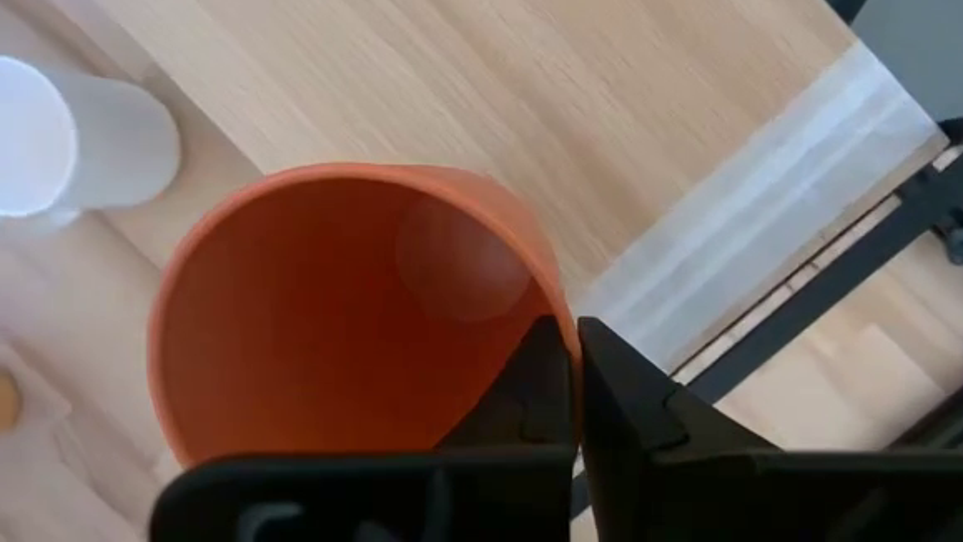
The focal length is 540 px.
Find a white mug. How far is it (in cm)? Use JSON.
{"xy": [90, 145], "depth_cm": 29.5}
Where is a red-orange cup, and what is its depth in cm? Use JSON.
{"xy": [360, 281], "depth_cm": 16.2}
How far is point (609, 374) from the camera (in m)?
0.080
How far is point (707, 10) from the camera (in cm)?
19.6
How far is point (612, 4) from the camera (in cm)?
20.0
